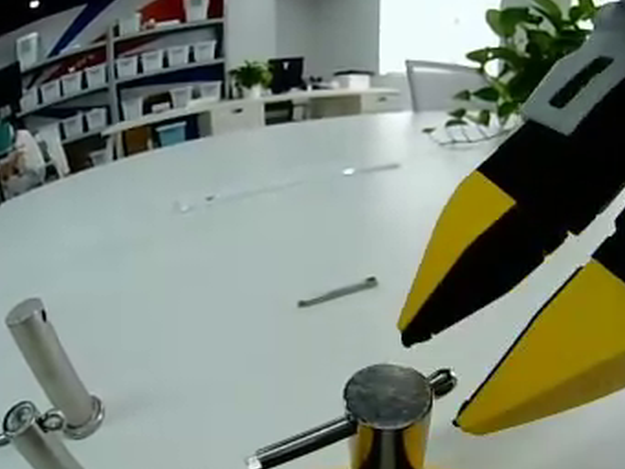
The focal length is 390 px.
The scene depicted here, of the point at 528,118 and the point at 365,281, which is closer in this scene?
the point at 528,118

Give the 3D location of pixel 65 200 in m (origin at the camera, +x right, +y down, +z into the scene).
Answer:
(-0.446, -0.080, 0.594)

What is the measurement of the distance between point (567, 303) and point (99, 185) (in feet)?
2.408

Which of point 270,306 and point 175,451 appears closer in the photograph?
point 175,451

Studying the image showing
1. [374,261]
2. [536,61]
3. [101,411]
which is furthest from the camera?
[536,61]

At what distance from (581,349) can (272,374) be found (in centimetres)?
14.3

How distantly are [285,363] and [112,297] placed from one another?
156 mm

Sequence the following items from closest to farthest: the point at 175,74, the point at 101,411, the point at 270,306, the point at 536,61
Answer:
the point at 101,411 → the point at 270,306 → the point at 536,61 → the point at 175,74

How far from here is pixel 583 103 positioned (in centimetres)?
7.9

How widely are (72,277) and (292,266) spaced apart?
8.01 inches

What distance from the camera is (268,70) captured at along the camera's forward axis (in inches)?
127.38

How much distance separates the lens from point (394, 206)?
0.372 meters

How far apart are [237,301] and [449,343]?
129mm

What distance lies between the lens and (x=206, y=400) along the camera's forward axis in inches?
6.34

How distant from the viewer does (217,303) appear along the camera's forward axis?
23.6 centimetres

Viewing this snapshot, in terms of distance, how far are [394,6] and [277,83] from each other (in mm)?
1587

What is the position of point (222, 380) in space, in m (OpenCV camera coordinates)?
(-0.045, 0.067, 0.172)

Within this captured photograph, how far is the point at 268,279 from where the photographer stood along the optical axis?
0.258 metres

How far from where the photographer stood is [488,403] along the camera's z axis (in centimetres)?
6.8

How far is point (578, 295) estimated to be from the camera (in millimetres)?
62

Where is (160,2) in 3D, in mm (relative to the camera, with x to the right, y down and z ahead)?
(-2136, -3171, 4263)

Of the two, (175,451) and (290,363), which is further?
(290,363)

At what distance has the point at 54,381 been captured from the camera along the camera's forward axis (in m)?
0.133
